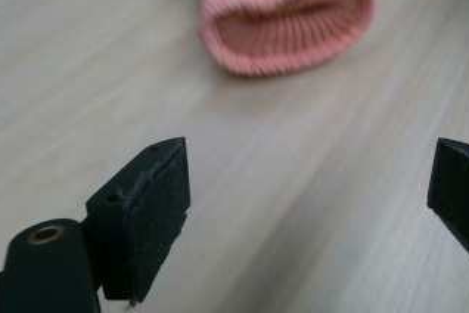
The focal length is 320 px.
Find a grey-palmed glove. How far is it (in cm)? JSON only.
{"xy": [282, 21], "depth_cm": 17.1}
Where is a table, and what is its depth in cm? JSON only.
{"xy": [58, 70], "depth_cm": 17.6}
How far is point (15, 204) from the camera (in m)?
0.14
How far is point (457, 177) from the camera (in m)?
0.08
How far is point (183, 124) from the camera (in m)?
0.17
